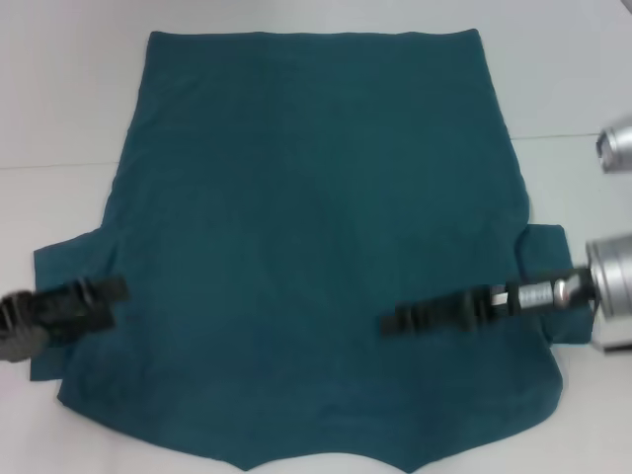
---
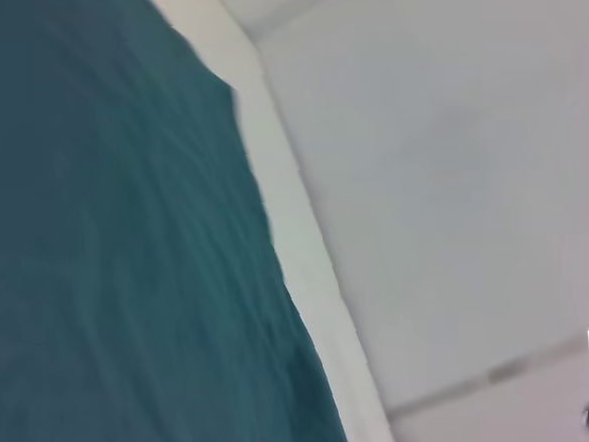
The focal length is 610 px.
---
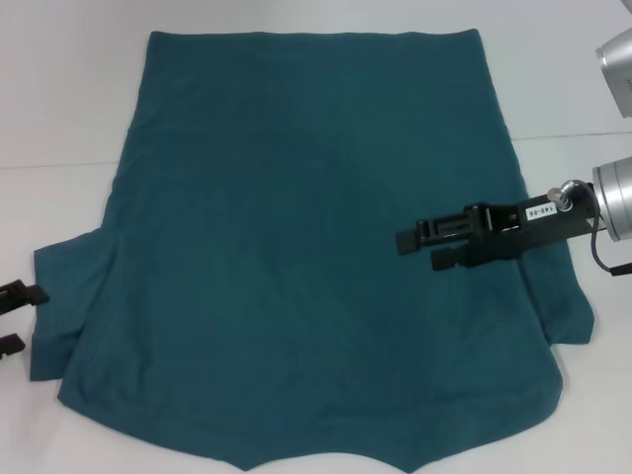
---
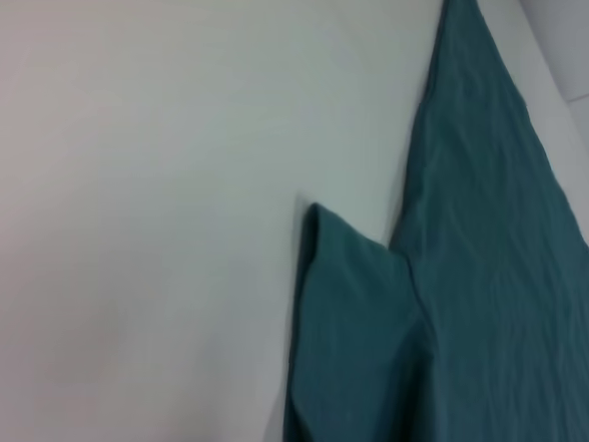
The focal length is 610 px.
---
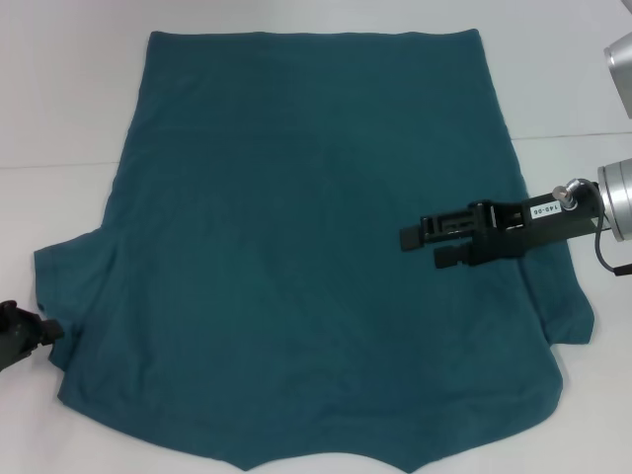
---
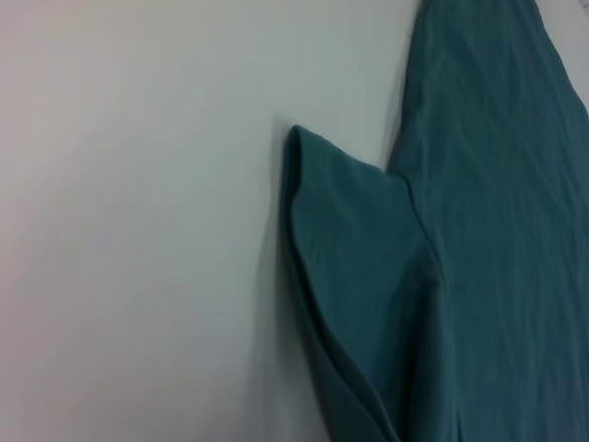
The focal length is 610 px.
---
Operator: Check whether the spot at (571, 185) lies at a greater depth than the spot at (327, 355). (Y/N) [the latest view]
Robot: Y
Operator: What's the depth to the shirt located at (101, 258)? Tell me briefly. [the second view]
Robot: Its depth is about 37.7 cm.
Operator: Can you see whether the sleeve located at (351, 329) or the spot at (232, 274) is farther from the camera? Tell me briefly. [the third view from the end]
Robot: I think the sleeve located at (351, 329).
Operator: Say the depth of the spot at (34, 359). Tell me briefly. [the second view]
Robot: It's about 28.8 cm away.
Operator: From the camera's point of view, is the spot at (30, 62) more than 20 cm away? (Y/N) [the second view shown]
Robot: Y
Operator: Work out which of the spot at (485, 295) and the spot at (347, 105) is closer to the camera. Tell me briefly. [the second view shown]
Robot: The spot at (485, 295) is closer.
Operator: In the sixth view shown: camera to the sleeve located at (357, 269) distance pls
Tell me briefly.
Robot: I'd estimate 26.0 cm.
